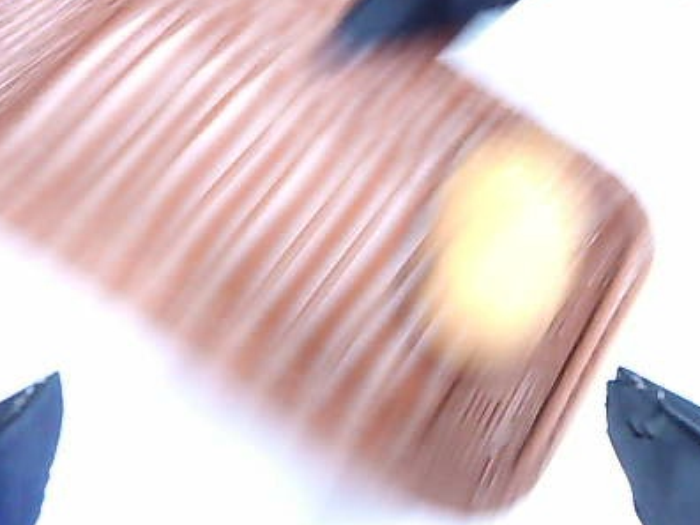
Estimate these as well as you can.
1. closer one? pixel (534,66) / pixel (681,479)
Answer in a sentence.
Between pixel (534,66) and pixel (681,479), the one that comes first in depth is pixel (681,479).
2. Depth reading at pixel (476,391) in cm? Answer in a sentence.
In this image, the depth of pixel (476,391) is roughly 38.2 centimetres.
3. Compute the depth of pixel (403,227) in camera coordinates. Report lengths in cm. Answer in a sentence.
The range from the camera to pixel (403,227) is 39.8 centimetres.
